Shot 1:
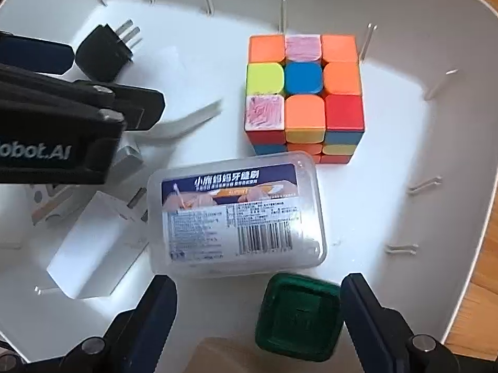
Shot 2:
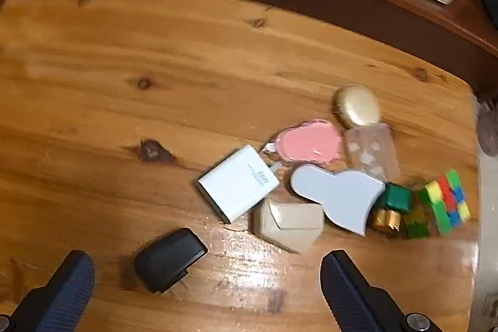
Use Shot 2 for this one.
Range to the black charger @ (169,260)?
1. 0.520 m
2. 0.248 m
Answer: 2.
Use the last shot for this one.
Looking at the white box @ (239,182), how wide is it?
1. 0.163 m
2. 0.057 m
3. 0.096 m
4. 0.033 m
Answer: 2.
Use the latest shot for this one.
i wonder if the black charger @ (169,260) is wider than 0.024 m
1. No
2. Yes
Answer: 2.
